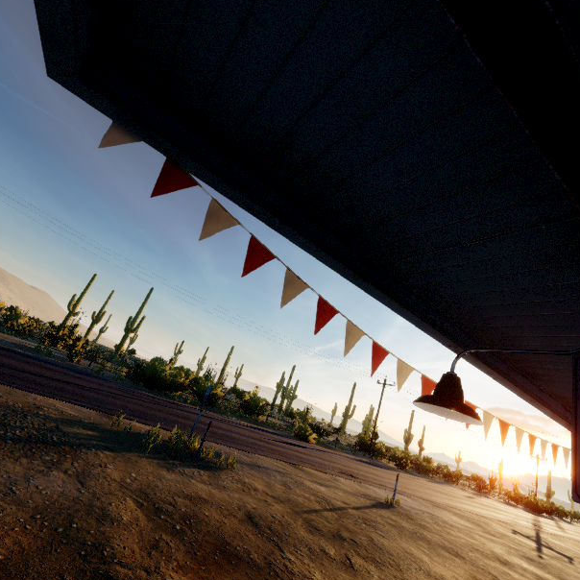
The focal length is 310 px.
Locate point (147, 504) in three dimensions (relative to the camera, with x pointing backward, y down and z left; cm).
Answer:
(-497, 345, 230)

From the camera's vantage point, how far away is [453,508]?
16.8 meters

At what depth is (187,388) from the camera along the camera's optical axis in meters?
21.7

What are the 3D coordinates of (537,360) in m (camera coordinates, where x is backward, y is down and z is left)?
(-5.01, 1.13, -3.96)

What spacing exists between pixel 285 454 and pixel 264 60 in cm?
1463

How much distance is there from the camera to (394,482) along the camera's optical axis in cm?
1827

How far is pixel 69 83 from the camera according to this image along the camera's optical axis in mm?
2468

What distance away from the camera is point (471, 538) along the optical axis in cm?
1151

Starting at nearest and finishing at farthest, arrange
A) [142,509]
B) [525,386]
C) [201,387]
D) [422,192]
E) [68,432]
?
1. [422,192]
2. [142,509]
3. [525,386]
4. [68,432]
5. [201,387]

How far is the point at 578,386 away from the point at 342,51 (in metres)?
2.44

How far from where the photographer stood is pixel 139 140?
2.54 m

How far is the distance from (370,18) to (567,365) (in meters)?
5.59

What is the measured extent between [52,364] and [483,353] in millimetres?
17835

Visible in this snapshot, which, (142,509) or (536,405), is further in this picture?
(536,405)

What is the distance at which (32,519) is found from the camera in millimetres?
3654

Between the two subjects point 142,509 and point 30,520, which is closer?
point 30,520

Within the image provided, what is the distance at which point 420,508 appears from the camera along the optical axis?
531 inches

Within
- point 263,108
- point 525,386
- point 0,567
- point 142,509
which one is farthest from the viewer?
point 525,386

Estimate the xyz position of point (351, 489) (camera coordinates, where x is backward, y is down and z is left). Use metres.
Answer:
(-12.10, 7.73, -2.39)

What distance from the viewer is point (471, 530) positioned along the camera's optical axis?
1311cm

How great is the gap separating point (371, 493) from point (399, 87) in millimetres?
14668

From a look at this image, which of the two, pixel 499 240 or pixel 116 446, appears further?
pixel 116 446

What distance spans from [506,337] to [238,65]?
16.2 ft
